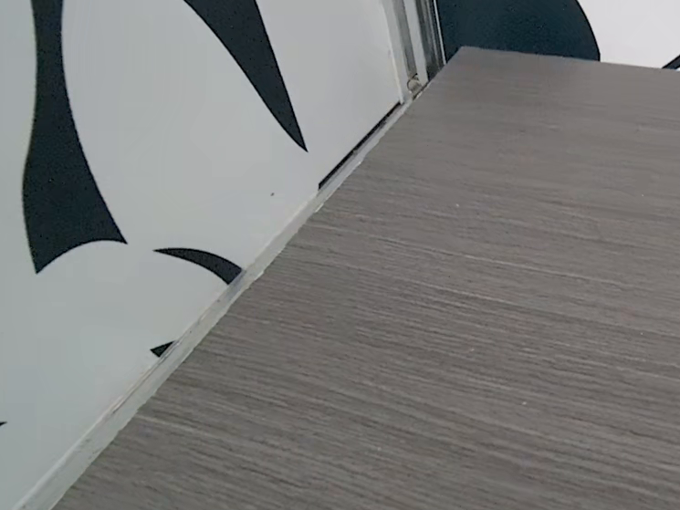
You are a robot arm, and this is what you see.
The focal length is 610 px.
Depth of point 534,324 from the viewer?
27.0 cm

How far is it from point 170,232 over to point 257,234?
6.3 cm

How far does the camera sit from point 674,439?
20.4 cm

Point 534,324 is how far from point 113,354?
22.1 cm

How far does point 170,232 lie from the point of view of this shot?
38.6 cm

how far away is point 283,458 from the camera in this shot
25.5 cm

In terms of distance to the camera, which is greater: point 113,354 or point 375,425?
Point 113,354

